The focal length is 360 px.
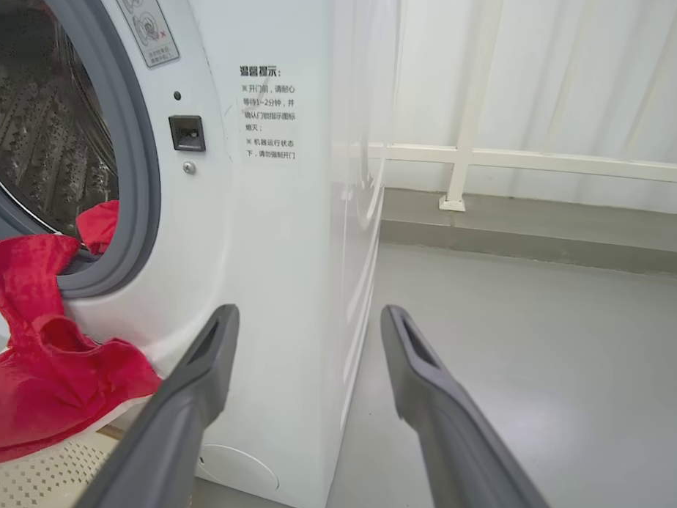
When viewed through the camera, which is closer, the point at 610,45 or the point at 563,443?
the point at 563,443

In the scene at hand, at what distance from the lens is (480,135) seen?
99.5 centimetres

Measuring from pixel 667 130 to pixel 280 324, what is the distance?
1.12 meters

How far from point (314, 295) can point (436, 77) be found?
86.9 cm

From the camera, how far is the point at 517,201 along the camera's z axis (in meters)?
1.09

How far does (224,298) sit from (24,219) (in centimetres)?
32.3

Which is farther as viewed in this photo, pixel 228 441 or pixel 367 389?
pixel 367 389

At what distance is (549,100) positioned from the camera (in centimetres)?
93.0

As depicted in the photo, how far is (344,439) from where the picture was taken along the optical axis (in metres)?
0.53

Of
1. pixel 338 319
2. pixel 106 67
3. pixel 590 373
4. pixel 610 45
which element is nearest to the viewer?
pixel 106 67

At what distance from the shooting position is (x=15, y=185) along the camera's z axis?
15.72 inches

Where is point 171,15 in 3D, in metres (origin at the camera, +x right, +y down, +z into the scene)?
(-0.090, -0.129, 0.181)

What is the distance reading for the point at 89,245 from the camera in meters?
0.34

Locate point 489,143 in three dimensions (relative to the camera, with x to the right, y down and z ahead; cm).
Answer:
(39.6, -29.4, 100.4)

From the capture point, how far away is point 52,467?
41.0cm

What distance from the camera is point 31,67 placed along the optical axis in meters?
0.47

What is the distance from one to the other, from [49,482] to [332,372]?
438mm

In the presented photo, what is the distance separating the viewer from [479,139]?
100.1 cm

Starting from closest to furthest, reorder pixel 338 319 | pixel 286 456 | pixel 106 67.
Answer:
1. pixel 106 67
2. pixel 338 319
3. pixel 286 456

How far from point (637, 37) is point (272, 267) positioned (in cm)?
104.7

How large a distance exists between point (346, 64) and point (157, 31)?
0.11 meters

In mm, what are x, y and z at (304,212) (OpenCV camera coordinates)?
(-20, -24, 208)

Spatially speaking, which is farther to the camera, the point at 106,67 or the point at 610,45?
the point at 610,45
